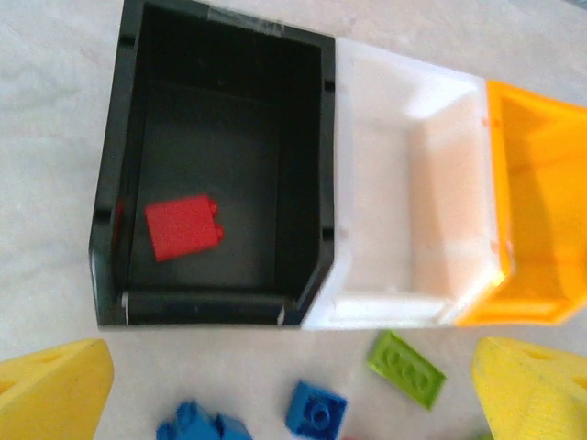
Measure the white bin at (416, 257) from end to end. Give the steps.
Real size: about 18.3 cm
Endpoints: (398, 325), (429, 64)
Size in the image = sqrt((429 - 398)^2 + (325 - 64)^2) = 263 px
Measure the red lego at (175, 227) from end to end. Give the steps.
Real size: about 3.7 cm
Endpoints: (150, 234), (213, 219)
Size in the image = sqrt((213 - 150)^2 + (234 - 219)^2) = 65 px
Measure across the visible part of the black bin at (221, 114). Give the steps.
Real size: about 11.9 cm
Endpoints: (102, 162), (332, 163)
Size in the image = sqrt((332 - 102)^2 + (163 - 162)^2) = 230 px
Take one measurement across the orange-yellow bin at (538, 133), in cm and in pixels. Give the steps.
Real size: about 18.1 cm
Endpoints: (520, 322), (548, 99)
Size in the image = sqrt((548 - 520)^2 + (322 - 99)^2) = 225 px
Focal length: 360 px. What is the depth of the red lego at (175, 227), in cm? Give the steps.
Depth = focal length * real size / size in the image = 360 * 3.7 / 65 = 20.5 cm
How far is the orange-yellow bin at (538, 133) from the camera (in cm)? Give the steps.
Depth = focal length * real size / size in the image = 360 * 18.1 / 225 = 29.0 cm
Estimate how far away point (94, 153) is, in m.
0.239
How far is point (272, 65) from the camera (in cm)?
23.6
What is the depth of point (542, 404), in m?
0.069
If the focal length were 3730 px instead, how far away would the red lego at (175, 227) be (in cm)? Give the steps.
Depth = focal length * real size / size in the image = 3730 * 3.7 / 65 = 212.3 cm
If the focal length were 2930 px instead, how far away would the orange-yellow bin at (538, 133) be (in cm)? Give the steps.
Depth = focal length * real size / size in the image = 2930 * 18.1 / 225 = 235.7 cm
